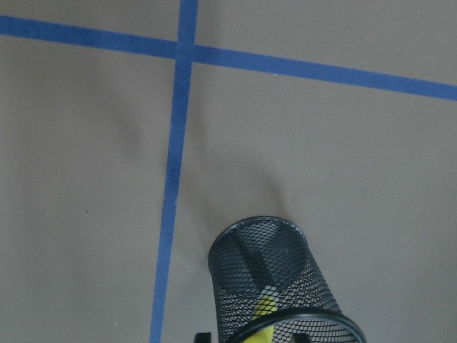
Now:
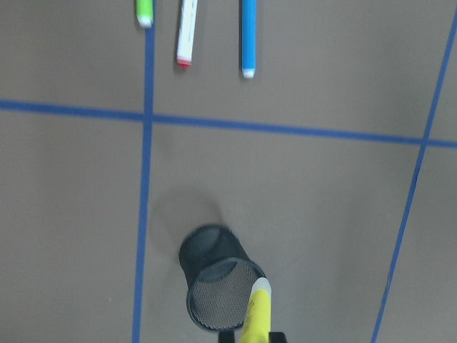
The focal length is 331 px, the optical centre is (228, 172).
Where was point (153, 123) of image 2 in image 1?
[194, 64]
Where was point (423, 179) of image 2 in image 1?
out of view
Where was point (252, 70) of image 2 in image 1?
out of view
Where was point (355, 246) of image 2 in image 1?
out of view
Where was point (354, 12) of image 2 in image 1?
out of view
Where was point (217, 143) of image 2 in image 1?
[306, 106]
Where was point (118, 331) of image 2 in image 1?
out of view
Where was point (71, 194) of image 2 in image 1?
[50, 177]
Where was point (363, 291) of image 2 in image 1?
out of view
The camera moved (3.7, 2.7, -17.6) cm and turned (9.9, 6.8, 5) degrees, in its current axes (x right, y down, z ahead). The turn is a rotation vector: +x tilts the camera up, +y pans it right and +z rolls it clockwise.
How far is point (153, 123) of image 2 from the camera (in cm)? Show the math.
In image 1: (194, 64)
Lens distortion: small
With the camera's turn undone = (194, 64) rotated by (-9.9, -6.8, -5) degrees = (149, 128)
Parallax in y = 128 - 123 = 5 px, too small to triangulate
Estimated depth ≈ 38.1 cm
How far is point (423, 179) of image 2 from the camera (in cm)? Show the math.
In image 1: out of view, so can't triangulate
Estimated depth ≈ 50.3 cm
